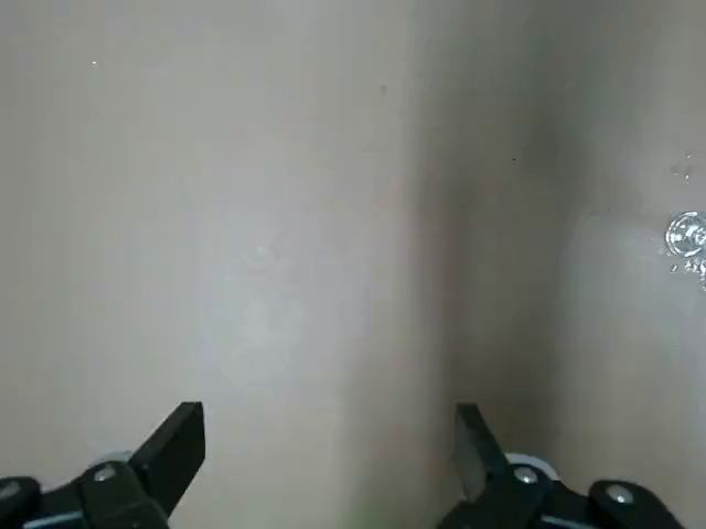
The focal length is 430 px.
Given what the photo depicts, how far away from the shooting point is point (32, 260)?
0.579 m

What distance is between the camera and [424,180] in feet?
1.817

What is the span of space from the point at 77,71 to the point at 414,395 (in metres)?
0.614

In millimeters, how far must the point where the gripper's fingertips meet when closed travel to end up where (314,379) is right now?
469

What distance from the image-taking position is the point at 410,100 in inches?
21.03

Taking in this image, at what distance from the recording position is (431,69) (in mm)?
527

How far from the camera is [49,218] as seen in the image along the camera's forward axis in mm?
567

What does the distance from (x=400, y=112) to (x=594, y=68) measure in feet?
0.800

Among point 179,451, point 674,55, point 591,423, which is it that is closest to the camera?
point 179,451

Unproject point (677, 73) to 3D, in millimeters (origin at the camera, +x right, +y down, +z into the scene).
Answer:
(399, -244, 525)

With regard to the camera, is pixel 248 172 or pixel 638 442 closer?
pixel 248 172

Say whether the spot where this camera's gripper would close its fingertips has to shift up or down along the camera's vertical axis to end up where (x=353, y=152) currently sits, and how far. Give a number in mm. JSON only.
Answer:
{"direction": "up", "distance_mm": 202}

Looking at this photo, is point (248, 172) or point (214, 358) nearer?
point (248, 172)

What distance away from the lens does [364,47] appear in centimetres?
52.2

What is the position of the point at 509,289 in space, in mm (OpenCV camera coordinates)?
(210, 25, 582)

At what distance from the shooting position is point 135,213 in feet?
1.854

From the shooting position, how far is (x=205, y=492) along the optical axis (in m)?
0.649

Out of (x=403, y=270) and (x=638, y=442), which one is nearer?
(x=403, y=270)

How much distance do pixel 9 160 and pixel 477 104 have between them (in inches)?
23.89

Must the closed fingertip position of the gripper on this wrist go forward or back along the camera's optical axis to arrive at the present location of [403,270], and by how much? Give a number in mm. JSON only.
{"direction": "forward", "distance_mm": 421}

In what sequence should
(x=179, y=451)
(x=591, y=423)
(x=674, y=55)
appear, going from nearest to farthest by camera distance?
(x=179, y=451) < (x=674, y=55) < (x=591, y=423)

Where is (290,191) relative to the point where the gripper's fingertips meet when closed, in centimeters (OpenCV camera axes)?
(-7.5, -15.4, 40.2)

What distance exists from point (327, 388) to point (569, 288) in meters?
0.364

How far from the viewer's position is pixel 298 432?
24.69 inches

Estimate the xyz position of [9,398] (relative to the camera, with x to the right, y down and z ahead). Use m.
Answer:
(-0.505, 0.187, 0.620)

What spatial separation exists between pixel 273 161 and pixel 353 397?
345 mm

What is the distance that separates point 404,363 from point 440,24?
44.0cm
